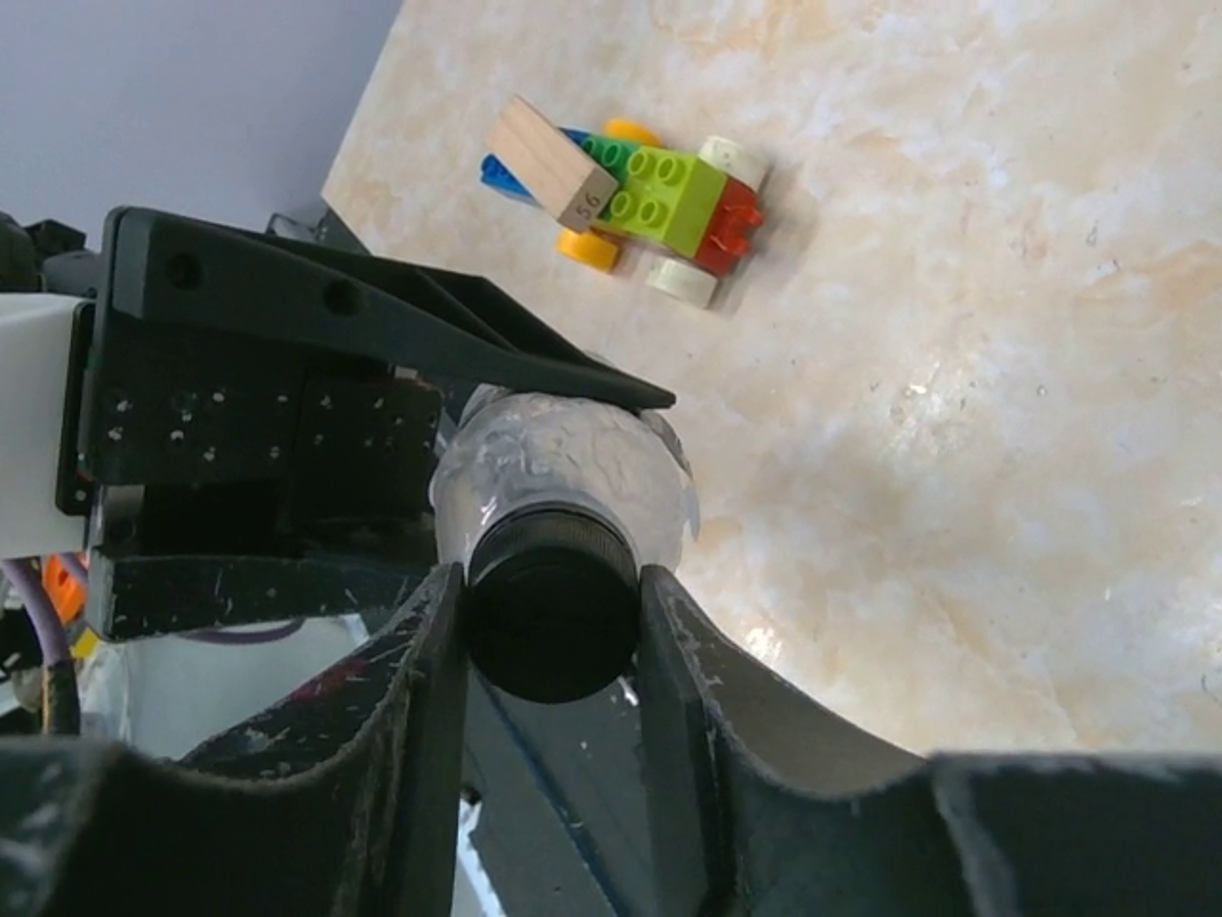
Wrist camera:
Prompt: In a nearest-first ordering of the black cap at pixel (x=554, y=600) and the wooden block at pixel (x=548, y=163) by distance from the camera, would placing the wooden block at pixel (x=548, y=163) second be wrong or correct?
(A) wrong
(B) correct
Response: B

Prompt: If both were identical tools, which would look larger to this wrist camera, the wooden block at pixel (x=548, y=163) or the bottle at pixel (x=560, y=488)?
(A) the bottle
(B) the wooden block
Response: A

